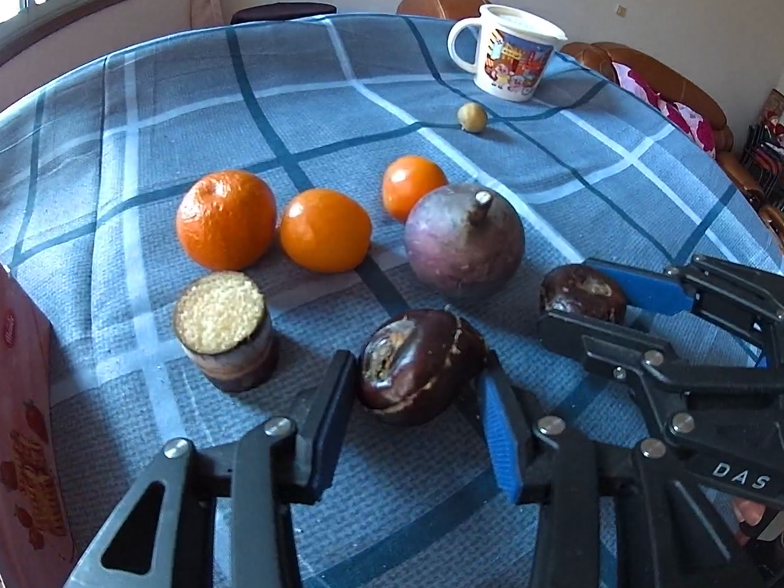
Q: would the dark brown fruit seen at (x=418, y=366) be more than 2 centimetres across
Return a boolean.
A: True
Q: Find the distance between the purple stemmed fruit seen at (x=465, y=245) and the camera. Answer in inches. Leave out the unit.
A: 5.1
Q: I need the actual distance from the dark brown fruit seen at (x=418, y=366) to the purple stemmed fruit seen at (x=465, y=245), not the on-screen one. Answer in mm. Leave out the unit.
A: 52
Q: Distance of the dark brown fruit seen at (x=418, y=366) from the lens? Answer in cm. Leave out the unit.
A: 9.7
